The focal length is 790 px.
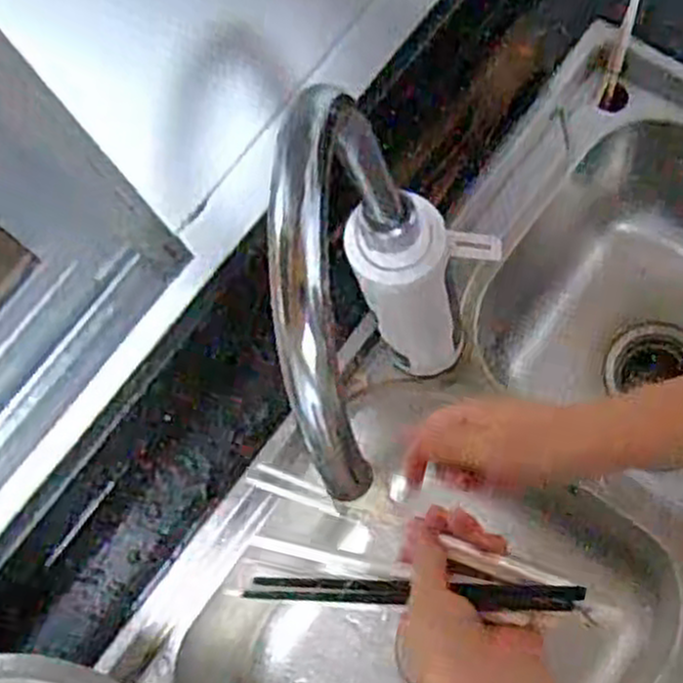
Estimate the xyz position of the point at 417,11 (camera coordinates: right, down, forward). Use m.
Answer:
(0.077, -0.269, 0.736)

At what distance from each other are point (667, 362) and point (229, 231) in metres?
0.434

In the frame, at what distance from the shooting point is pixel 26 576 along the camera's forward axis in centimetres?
65.0

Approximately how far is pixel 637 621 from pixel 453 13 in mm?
537

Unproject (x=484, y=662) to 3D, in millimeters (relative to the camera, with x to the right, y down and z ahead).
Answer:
(72, 162, 370)

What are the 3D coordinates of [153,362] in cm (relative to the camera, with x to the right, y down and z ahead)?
(-13.4, 2.4, 66.5)

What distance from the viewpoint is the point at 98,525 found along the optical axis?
669 millimetres

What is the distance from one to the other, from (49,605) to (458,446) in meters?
0.373

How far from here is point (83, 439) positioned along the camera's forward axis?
0.668m

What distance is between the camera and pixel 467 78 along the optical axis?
2.437 feet

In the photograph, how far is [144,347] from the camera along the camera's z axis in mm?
660

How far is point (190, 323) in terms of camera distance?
0.662 metres

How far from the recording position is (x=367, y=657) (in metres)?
0.774

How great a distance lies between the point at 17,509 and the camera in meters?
0.656

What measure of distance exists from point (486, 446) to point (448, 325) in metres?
0.179

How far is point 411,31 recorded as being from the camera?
29.09 inches
